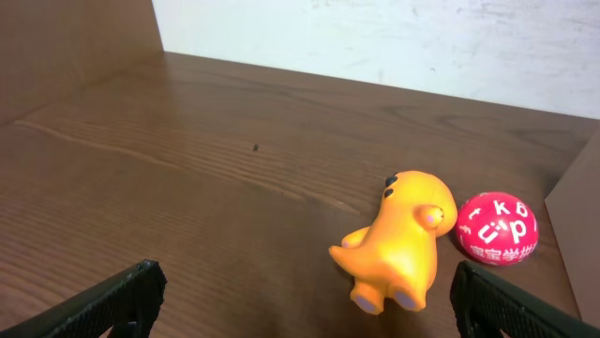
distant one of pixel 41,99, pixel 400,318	Pixel 41,99
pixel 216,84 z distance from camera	56.4 cm
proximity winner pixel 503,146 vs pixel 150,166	Pixel 150,166
